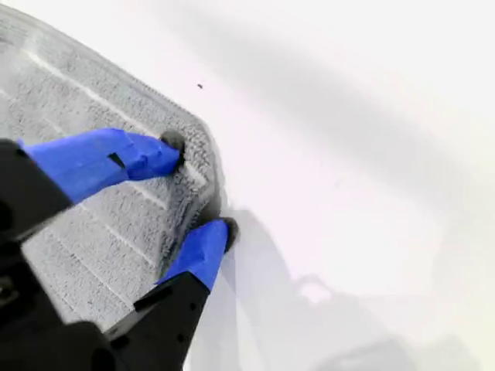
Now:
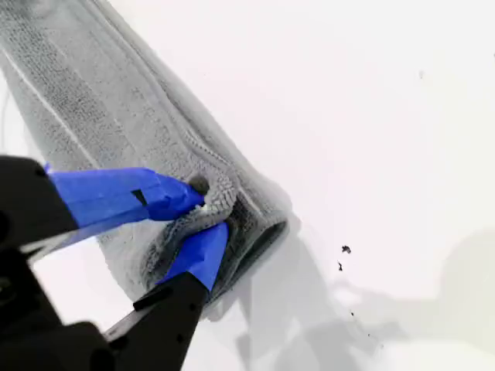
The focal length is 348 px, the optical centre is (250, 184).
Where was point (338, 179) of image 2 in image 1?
out of view
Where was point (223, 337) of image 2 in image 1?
out of view
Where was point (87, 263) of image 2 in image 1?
out of view
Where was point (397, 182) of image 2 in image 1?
out of view
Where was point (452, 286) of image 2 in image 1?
out of view
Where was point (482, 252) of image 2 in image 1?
out of view
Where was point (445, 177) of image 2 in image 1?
out of view
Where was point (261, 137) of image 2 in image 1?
out of view
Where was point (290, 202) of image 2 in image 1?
out of view
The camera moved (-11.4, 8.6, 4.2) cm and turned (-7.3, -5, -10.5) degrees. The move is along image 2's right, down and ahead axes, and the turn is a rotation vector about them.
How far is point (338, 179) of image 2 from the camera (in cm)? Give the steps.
In image 1: out of view, so can't triangulate
Estimated depth: about 15.0 cm
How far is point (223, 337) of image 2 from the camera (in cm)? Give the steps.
In image 1: out of view, so can't triangulate
Estimated depth: about 19.0 cm
